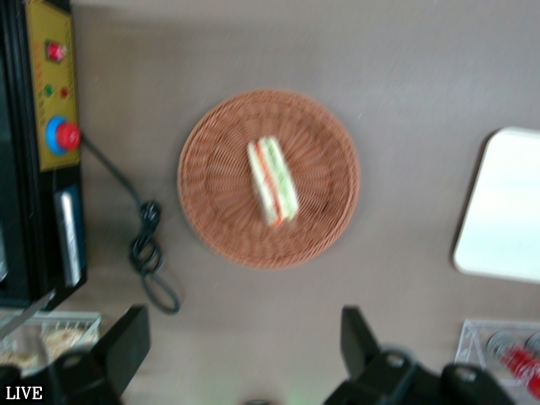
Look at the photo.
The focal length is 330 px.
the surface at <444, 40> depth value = 524 millimetres
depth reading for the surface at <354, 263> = 620 millimetres
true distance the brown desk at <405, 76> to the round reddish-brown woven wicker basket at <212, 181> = 369 millimetres
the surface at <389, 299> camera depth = 638 millimetres
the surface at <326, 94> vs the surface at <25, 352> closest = the surface at <326, 94>
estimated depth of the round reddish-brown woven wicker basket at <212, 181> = 571 millimetres
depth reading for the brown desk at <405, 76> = 537 millimetres
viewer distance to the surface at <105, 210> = 599 millimetres
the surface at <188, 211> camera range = 544 millimetres
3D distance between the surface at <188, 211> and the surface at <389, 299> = 418 millimetres
